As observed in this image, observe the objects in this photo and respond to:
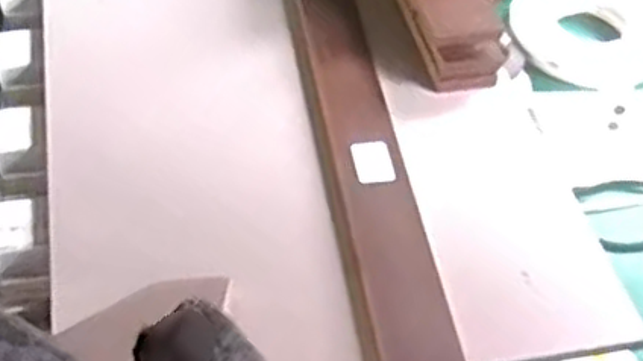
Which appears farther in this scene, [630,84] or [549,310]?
[630,84]

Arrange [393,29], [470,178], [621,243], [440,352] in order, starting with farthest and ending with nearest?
[621,243], [393,29], [470,178], [440,352]

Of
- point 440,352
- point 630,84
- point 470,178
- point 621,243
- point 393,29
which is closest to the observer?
point 440,352

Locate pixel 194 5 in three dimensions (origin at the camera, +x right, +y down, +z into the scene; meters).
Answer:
(-0.178, -0.246, 1.290)

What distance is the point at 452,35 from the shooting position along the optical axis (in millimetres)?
1180

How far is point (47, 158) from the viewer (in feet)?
3.649

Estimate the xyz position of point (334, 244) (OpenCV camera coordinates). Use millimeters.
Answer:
(13, 71, 1032)

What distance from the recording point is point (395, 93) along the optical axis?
1188 mm

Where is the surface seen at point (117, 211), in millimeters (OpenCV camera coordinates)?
(-233, 35, 1047)

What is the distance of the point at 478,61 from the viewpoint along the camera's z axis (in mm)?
1191

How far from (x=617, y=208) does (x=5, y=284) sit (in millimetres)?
1424

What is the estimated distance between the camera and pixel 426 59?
1.193m

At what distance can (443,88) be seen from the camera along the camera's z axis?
119.8 centimetres

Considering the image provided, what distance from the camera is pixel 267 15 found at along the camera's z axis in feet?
4.252

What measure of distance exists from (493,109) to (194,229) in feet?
1.397

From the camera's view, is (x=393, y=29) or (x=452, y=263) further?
(x=393, y=29)

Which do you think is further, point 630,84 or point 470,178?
point 630,84

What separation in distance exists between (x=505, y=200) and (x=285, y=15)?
418 mm

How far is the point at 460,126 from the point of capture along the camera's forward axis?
1.165 m

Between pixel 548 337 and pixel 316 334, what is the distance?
23.5cm

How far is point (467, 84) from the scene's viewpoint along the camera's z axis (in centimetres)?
120.8

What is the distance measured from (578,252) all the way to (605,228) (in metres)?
0.970

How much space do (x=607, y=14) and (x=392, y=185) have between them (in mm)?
1554
